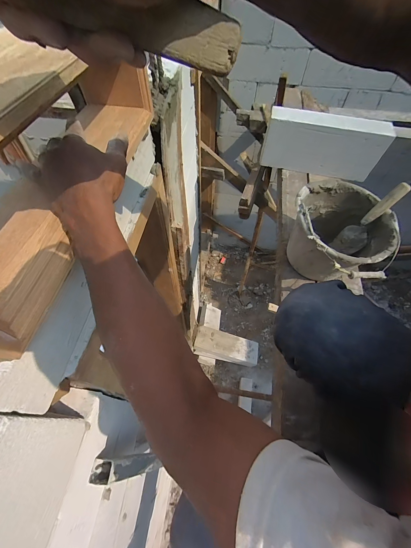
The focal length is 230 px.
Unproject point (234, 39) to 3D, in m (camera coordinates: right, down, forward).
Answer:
(0.021, -0.174, 0.174)

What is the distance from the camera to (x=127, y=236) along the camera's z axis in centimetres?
45.4

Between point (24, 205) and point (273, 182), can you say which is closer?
point (24, 205)

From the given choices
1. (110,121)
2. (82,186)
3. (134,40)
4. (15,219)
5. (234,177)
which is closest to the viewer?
(134,40)

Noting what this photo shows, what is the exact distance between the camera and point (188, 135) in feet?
3.892

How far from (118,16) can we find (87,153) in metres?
0.171

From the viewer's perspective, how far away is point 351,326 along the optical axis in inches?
10.06

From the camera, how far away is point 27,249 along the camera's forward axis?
0.266 meters

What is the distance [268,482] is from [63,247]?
0.290m

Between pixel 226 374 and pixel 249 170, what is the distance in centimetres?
193.2

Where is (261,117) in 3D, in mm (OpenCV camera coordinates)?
(334, -935, 1403)

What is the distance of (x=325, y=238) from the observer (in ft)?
2.809

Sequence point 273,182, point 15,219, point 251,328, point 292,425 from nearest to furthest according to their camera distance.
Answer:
point 15,219 < point 292,425 < point 273,182 < point 251,328

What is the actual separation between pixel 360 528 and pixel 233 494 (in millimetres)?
68

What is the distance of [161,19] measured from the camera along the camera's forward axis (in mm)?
146

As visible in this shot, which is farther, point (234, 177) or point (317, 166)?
point (234, 177)

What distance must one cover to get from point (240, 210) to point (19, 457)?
3.738 feet

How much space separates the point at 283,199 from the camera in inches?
37.42

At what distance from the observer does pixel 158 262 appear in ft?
2.810

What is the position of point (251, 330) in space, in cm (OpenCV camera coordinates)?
(52.7, 64.9, 268.2)

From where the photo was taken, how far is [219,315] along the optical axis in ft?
8.875

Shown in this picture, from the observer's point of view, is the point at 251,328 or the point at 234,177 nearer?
the point at 234,177

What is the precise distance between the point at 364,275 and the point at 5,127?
650 millimetres
